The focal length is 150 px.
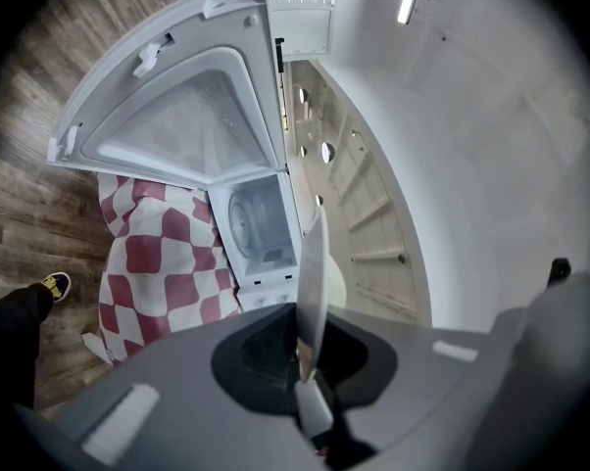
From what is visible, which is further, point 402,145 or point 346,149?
point 346,149

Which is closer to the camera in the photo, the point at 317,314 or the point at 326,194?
the point at 317,314

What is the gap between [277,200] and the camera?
2.161 feet

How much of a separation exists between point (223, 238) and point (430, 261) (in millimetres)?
1821

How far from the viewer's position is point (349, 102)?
1619 millimetres

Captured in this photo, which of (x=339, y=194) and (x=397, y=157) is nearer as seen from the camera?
(x=397, y=157)

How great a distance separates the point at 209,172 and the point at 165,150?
14.4 cm

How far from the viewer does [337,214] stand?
5.673 m

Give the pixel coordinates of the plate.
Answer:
(313, 263)

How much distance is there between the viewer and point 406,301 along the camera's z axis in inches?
119.83

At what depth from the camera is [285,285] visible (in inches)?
18.04

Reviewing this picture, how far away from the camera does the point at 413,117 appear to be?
1.487m

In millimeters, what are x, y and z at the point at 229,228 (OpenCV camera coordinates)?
(-201, -20, 433)

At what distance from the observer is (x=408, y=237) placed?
139.3cm

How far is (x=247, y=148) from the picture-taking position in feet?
0.781

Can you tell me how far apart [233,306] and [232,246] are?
0.197 metres

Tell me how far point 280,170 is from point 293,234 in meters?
0.185

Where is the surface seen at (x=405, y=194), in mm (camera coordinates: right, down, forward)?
(1163, -425, 1315)
